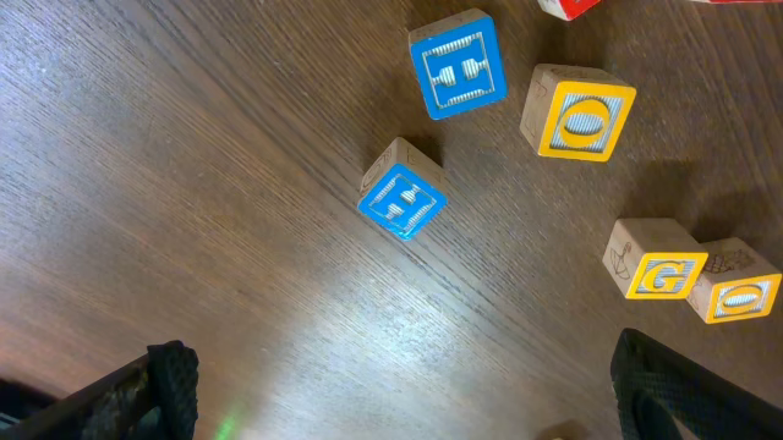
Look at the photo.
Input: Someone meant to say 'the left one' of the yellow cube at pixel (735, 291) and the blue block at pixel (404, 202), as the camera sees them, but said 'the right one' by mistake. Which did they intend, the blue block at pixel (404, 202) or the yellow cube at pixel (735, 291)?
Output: the blue block
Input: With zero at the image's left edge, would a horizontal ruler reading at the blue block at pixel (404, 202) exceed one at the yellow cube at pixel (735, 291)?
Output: no
